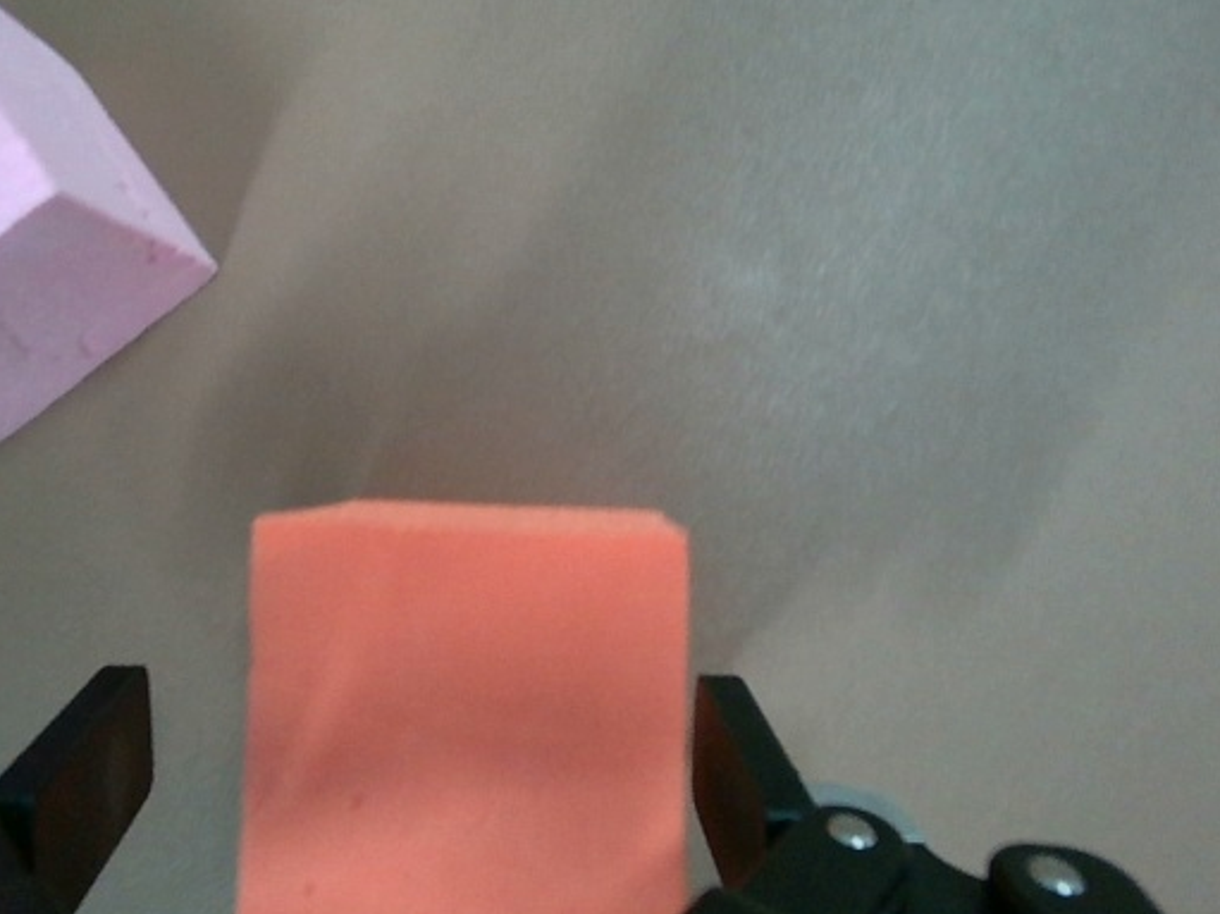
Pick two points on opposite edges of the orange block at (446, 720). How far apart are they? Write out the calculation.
True span ≈ 6.2 cm
Endpoints: (250, 717), (686, 724)
Apparent span = √((686 − 250)² + (724 − 717)²) = 436 px
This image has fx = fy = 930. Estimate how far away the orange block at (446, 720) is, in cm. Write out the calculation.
Distance from the camera = focal length × true span ÷ apparent span = 930 × 6.2 ÷ 436 = 13.2 cm
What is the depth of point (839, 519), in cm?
17.6
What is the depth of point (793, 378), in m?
0.18
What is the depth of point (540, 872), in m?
0.13
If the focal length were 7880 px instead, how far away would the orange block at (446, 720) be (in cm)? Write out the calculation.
Distance from the camera = focal length × true span ÷ apparent span = 7880 × 6.2 ÷ 436 = 112.1 cm
